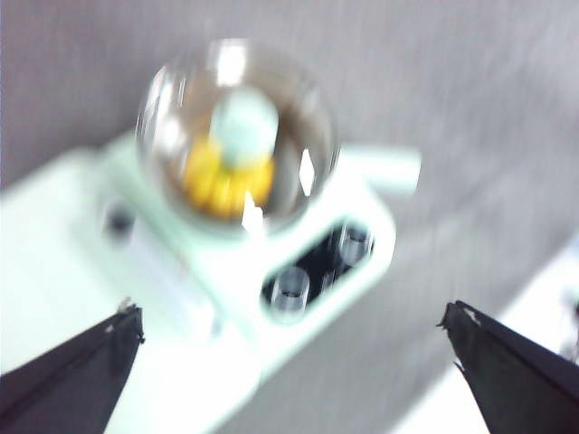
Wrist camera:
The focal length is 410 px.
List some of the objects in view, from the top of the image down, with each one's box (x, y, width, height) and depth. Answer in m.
1. metal bowl: [137, 40, 202, 190], 0.314 m
2. mint green ball: [210, 87, 69, 82], 0.282 m
3. yellow object: [182, 137, 92, 83], 0.307 m

